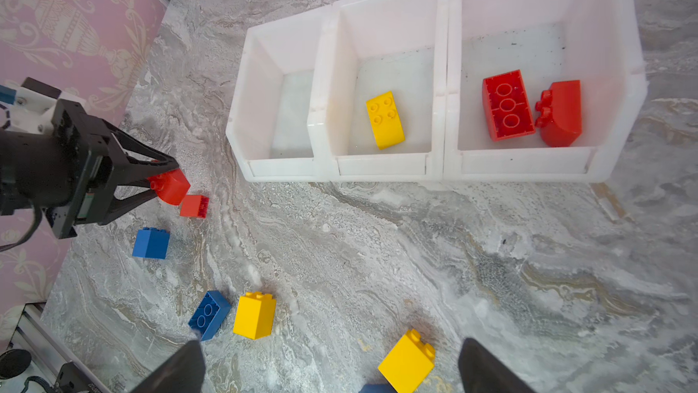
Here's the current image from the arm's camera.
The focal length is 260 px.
### Determine the lateral and vertical displacement of the end effector required to align it with the yellow lego near (408, 363) in the tool frame. Answer in m.
0.071 metres to the right and 0.129 metres down should do it.

### how far ahead of the gripper tips is the blue brick near (153, 239) along its axis
Answer in m.
Around 0.276 metres to go.

### From the wrist camera view, how far is the blue lego near (207, 320) from the fingertips? Answer in m.
Something like 0.299 metres.

